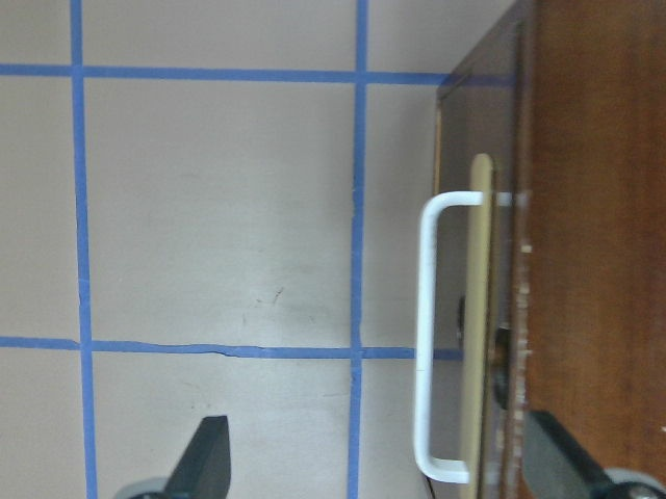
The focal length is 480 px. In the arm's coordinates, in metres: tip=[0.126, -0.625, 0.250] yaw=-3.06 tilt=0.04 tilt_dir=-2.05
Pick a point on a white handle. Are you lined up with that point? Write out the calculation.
White handle: pixel (442, 470)
Where the gripper would land: (346, 291)
Offset right in the picture ~ 0.050 m
Offset up in the picture ~ -0.083 m
Picture right, in the arm's axes = (cos(yaw), sin(yaw)) = (cos(-3.06), sin(-3.06)) = (-0.997, -0.082)
Picture up, in the arm's axes = (-sin(yaw), cos(yaw)) = (0.082, -0.997)
Move = offset right * picture right + offset up * picture up = 0.050 * (-0.997, -0.082) + (-0.083) * (0.082, -0.997) = (-0.057, 0.079) m
Goal = tip + move = (0.126, -0.625) + (-0.057, 0.079) = (0.069, -0.546) m
Length of the move = sqrt((-0.057)**2 + 0.079**2) = 0.097 m
Lined up (within 0.02 m)? 0.097 >= 0.02, so no
